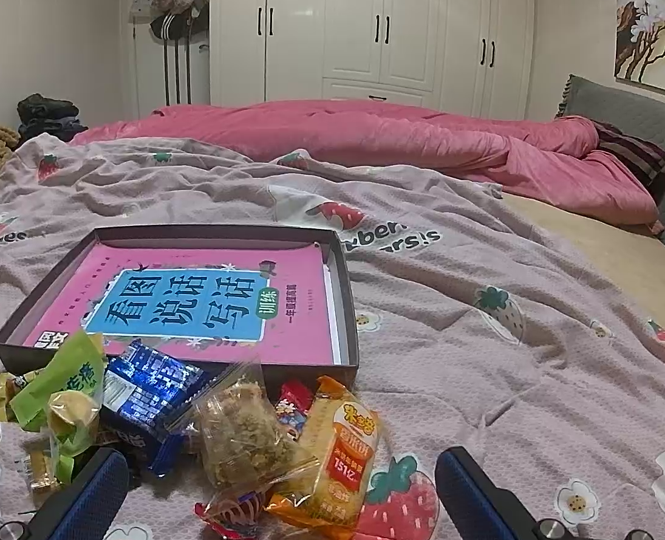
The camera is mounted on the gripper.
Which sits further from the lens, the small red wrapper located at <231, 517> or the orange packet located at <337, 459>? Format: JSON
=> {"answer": "orange packet"}
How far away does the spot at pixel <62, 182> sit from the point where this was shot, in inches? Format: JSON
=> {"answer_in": 23.6}
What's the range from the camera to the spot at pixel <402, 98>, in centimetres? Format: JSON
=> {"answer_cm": 253.5}
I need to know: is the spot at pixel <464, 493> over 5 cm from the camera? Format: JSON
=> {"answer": true}
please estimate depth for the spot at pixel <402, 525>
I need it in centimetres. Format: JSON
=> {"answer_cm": 15.7}
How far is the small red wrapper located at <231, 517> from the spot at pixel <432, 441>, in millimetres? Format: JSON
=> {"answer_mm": 122}
